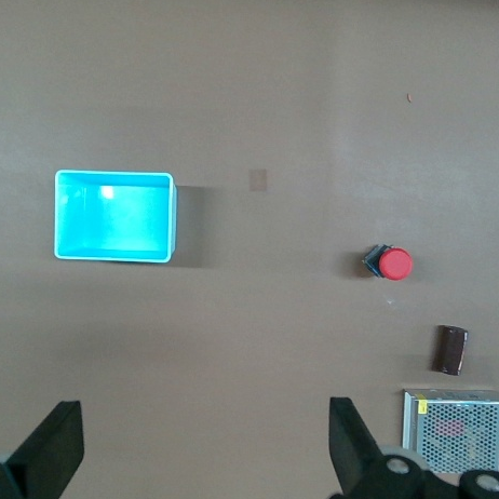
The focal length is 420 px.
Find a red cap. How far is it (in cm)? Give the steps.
Position in the image: (395, 263)
Edge pixels: (379, 263), (412, 263)
Size in the image = 412 - 379 = 33 px
Physical size ≈ 3.9 cm
Distance = focal length * physical size / size in the image = 420 * 3.9 / 33 = 49.6 cm
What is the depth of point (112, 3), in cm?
55.9
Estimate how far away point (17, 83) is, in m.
0.569
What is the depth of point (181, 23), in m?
0.558
